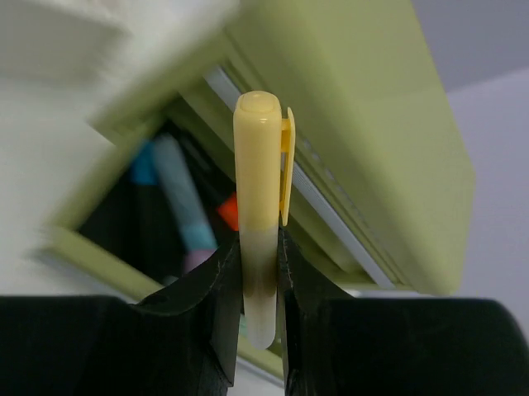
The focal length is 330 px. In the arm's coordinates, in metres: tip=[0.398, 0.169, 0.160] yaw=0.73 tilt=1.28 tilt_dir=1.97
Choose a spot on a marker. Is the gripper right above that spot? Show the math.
Marker: at (263, 135)
Spot straight below the gripper: (133, 252)
Error right in the image ≈ -0.043 m (measured in the arm's xy plane; from this camera angle, the point appears right of the landing spot)
Error up in the image ≈ 0.021 m
Image right, in the arm's axes = (cos(yaw), sin(yaw)) = (cos(0.73), sin(0.73)) = (0.745, 0.667)
Image up, in the arm's axes = (-sin(yaw), cos(yaw)) = (-0.667, 0.745)
Move = error right × image right + error up × image up = -0.043 × (0.745, 0.667) + 0.021 × (-0.667, 0.745) = (-0.046, -0.013) m
Target = tip + move = (0.398, 0.169) + (-0.046, -0.013) = (0.352, 0.156) m
Distance to move = √((-0.046)² + (-0.013)²) = 0.048 m
Lined up (within 0.02 m)? 0.048 ≥ 0.02, so no
